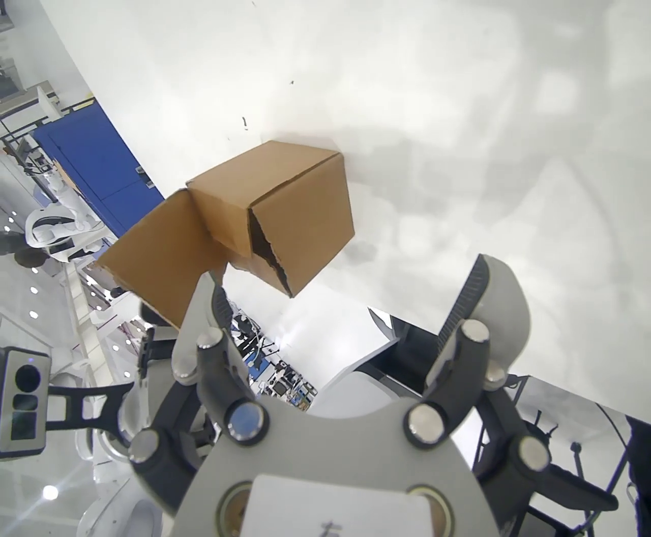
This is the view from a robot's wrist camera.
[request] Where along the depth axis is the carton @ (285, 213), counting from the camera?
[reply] Roughly 14.6 cm.
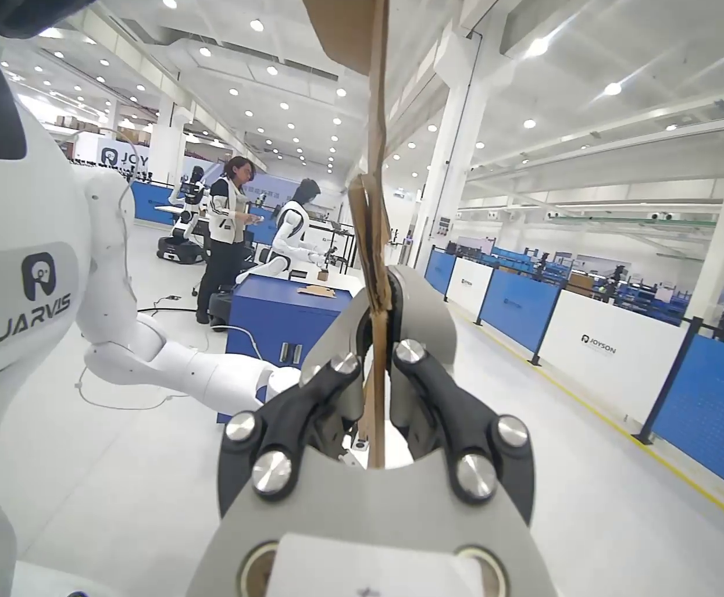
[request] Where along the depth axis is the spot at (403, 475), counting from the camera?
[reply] Roughly 6.2 cm.
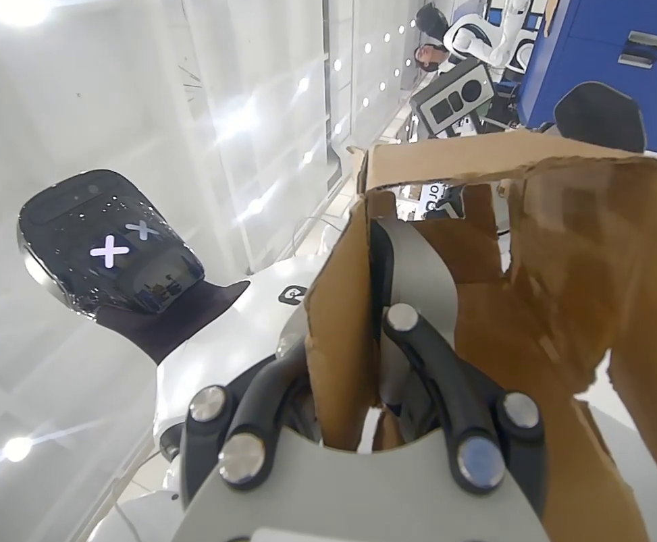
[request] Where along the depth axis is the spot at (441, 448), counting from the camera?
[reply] Roughly 6.2 cm.
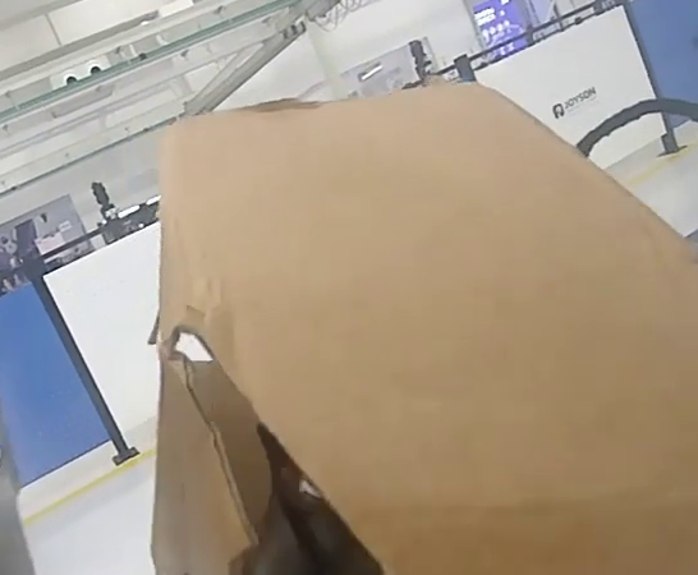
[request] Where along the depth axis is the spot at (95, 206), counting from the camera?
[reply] Roughly 530.1 cm.
